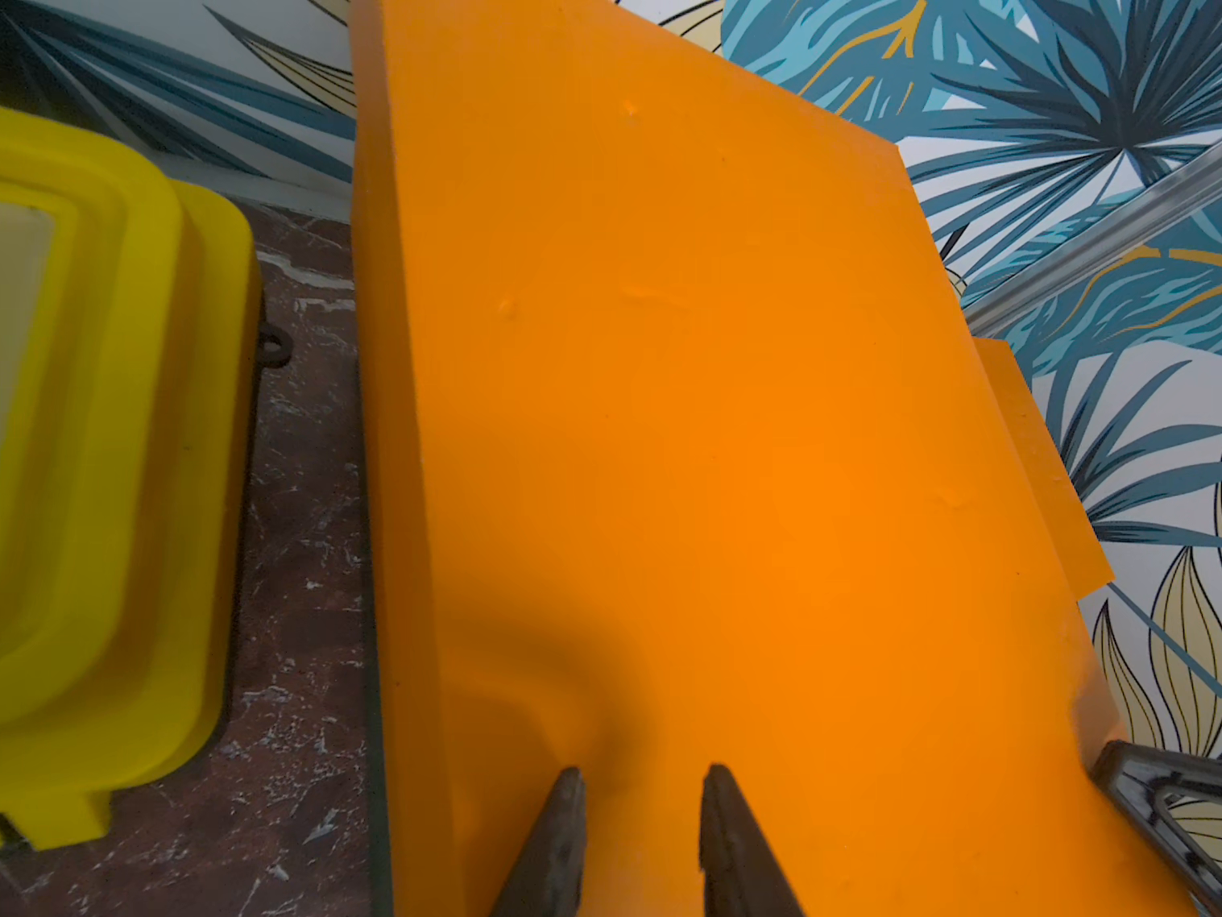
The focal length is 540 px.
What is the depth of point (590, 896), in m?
0.097
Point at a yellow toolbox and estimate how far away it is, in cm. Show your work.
Pixel: (66, 287)
Opposite edges: (65, 126), (65, 843)
Span in the image = 843 − 126 = 717 px
Physical span ≈ 17.4 cm
Distance from the camera = focal length × physical span / span in the image = 540 × 17.4 / 717 = 13.1 cm
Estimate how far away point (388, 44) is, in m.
0.138
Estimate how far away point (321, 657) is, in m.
0.287
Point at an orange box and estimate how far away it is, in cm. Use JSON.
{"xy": [716, 549], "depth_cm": 13.8}
